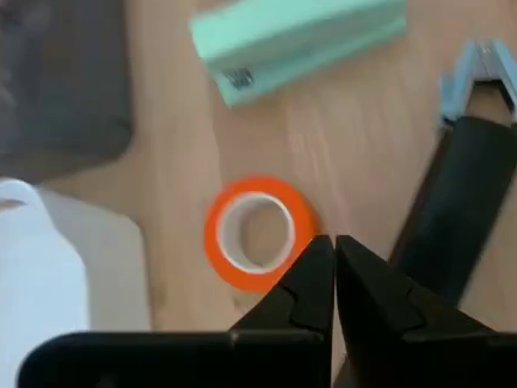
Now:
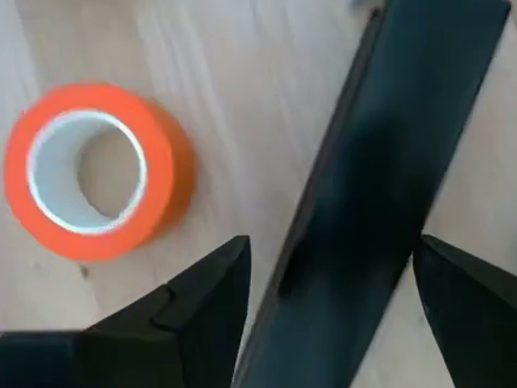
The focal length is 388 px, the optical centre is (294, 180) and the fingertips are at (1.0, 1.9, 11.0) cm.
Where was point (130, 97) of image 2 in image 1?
[286, 186]
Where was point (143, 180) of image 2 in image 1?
[291, 240]
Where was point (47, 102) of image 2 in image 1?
[232, 186]
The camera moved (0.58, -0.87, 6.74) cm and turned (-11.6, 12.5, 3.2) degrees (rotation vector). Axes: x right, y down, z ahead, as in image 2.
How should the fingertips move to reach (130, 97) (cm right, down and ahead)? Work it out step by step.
Same point in image 1: (286, 186)
Lens distortion: small
With the camera's turn undone = (286, 186) rotated by (11.6, -12.5, -3.2) degrees = (196, 108)
Parallax in x = 196 - 130 = 66 px
Pixels from centre = 196 - 294 = -98 px
Depth = (focal length * move right - pixels from centre * move ahead) / parallax = (388 * 0.58 - (-98) * 6.74) / 66 = (225.04 - (-660.52)) / 66 = 885.56 / 66 = 13.4 cm
Right of the camera = (x - centre x) * depth / focal length = (130 - 294) * 13.4 / 388 = -5.7 cm
Down from the camera = (y - centre y) * depth / focal length = (97 - 180) * 13.4 / 388 = -2.9 cm
From the fingertips = (right, down, depth) - fingertips = (-5.7, -2.9, 13.4) - (1.0, 1.9, 11.0) = (-6.7, -4.8, 2.4) cm
Between the fingers? no
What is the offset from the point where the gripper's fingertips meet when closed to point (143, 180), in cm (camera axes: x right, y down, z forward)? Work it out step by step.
Same point in image 1: (291, 240)
Lens distortion: small
With the camera's turn undone = (291, 240) rotated by (11.6, -12.5, -3.2) degrees = (206, 164)
Parallax in x = 206 - 143 = 63 px
Pixels from centre = 206 - 294 = -88 px
Depth = (focal length * move right - pixels from centre * move ahead) / parallax = (388 * 0.58 - (-88) * 6.74) / 63 = (225.04 - (-593.12)) / 63 = 818.16 / 63 = 13.0 cm
Right of the camera = (x - centre x) * depth / focal length = (143 - 294) * 13.0 / 388 = -5.1 cm
Down from the camera = (y - centre y) * depth / focal length = (180 - 180) * 13.0 / 388 = 0.0 cm
From the fingertips = (right, down, depth) - fingertips = (-5.1, 0.0, 13.0) - (1.0, 1.9, 11.0) = (-6.1, -1.9, 2.0) cm
Between the fingers? no
